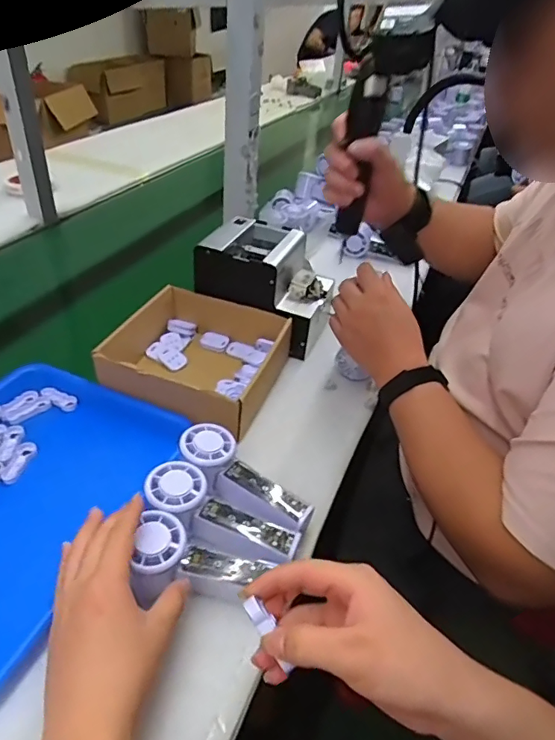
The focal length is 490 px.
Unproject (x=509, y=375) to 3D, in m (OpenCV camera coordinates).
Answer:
(0.229, 0.006, 0.481)

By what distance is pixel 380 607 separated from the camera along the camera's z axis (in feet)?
1.025

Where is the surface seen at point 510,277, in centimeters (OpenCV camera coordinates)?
(27.9, -11.1, 58.4)

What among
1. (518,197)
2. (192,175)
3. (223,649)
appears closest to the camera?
(223,649)

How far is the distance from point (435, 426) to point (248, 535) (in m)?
0.214

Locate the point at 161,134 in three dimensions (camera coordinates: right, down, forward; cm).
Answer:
(-30.9, -62.9, 129.6)

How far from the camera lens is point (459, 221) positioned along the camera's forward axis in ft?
2.389

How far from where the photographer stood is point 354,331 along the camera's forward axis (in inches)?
22.35

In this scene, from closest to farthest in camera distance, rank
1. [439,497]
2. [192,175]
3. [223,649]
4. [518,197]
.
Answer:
1. [223,649]
2. [439,497]
3. [518,197]
4. [192,175]

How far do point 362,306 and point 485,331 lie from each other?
14.5 cm

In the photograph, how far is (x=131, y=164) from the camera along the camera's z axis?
1.336 metres

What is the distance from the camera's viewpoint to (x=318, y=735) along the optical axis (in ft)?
1.667

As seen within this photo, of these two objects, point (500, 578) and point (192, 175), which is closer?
point (500, 578)

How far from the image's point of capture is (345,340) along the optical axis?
0.594 metres

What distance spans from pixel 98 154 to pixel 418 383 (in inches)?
46.14

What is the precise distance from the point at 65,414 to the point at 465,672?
0.491 metres

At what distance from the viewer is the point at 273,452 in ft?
2.031

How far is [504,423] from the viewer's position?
505 millimetres

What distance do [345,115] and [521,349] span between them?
0.350 metres

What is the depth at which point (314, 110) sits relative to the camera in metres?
2.111

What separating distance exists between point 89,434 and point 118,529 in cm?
21.7

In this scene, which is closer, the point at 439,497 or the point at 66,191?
the point at 439,497

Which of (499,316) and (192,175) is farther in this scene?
(192,175)
